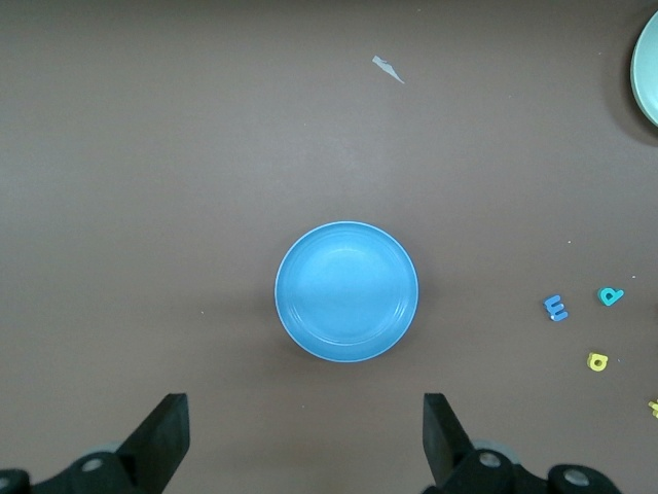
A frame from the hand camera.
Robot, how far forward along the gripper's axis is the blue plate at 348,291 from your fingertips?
0.40 meters.
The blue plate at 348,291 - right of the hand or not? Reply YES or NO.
YES.
